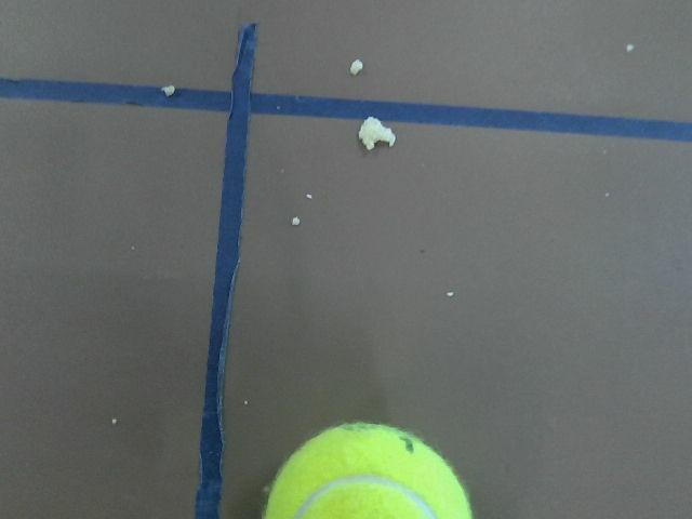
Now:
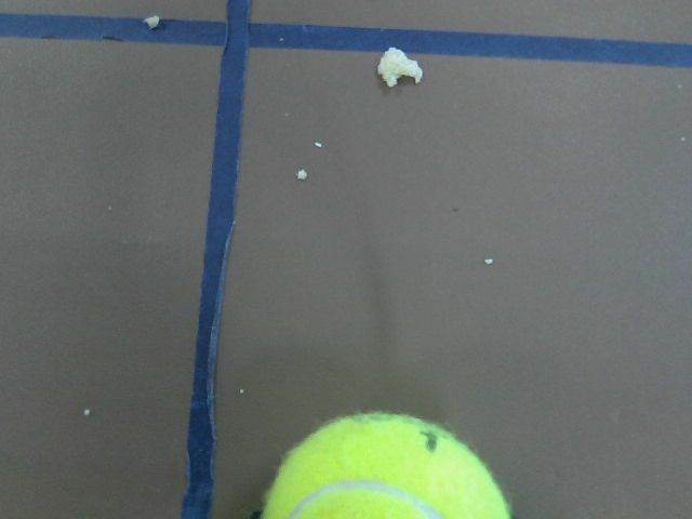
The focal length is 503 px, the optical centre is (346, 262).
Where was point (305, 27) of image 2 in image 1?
[298, 97]
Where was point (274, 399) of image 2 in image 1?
[272, 409]
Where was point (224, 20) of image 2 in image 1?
[229, 90]
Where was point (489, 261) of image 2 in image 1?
[450, 293]
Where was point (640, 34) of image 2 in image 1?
[573, 107]
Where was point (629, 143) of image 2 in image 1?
[563, 197]
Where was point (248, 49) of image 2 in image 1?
[250, 115]
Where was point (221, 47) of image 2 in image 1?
[227, 112]
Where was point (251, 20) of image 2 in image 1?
[252, 90]
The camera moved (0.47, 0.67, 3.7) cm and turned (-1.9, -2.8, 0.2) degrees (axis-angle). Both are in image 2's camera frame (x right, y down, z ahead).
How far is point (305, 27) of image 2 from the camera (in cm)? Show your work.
Match in image 1: (298, 97)
Lens distortion: small
Corrected for the turn = (298, 97) rotated by (1.9, 2.8, -0.2) degrees = (322, 79)
Parallax in y = 79 − 27 = 52 px
Pixels from centre = 79 − 262 = -183 px
Depth = (focal length × move down − pixels from centre × move ahead) ÷ parallax = (503 × 0.67 − (-183) × 3.7) ÷ 52 = (337.01 − (-677.1)) ÷ 52 = 1014.11 ÷ 52 = 19.5 cm
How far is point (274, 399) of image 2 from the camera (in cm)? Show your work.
Match in image 1: (272, 409)
Lens distortion: small
Corrected for the turn = (272, 409) rotated by (1.9, 2.8, -0.2) degrees = (298, 390)
Parallax in x = 298 − 274 = 24 px
Pixels from centre = 298 − 346 = -48 px
Depth = (focal length × move right − pixels from centre × move ahead) ÷ parallax = (503 × 0.47 − (-48) × 3.7) ÷ 24 = (236.41 − (-177.6)) ÷ 24 = 414.01 ÷ 24 = 17.3 cm
